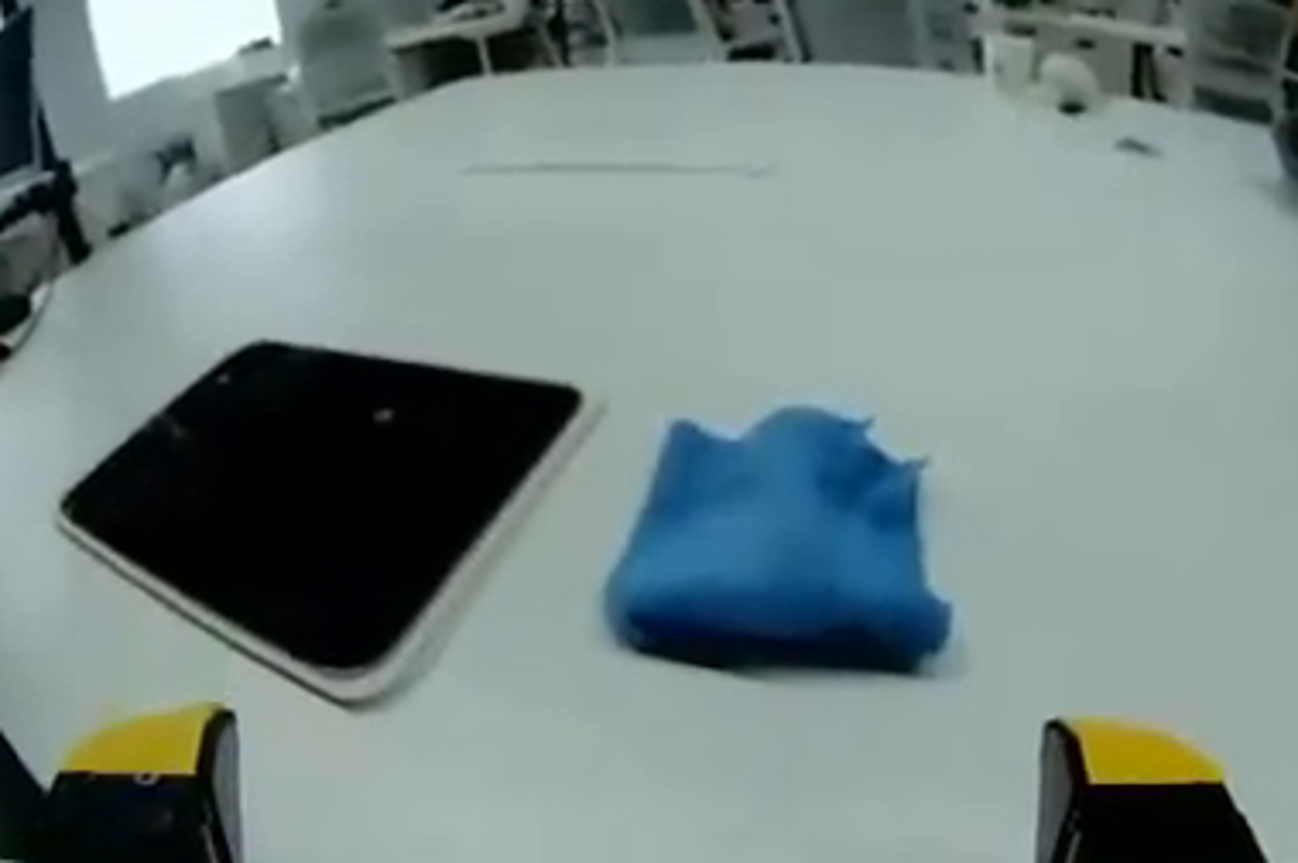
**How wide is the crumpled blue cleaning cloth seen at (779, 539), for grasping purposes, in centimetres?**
~9.1 centimetres

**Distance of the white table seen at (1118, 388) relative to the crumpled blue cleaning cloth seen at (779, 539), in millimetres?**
~197 millimetres

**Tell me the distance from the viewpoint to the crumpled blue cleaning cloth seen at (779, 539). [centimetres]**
~19.3 centimetres

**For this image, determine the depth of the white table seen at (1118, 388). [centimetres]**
~26.3 centimetres

